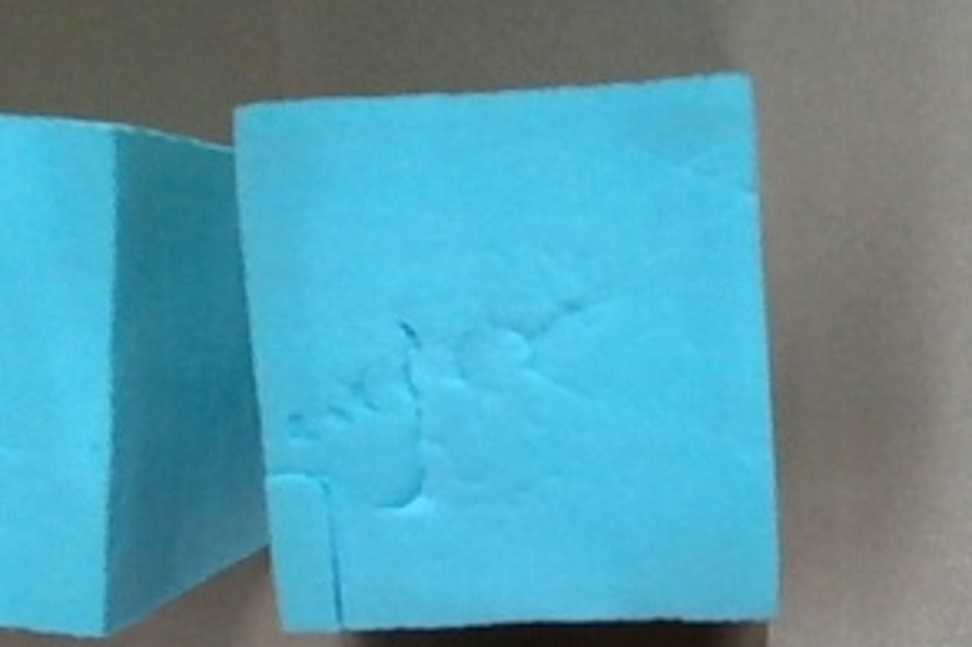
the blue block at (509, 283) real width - 58 mm
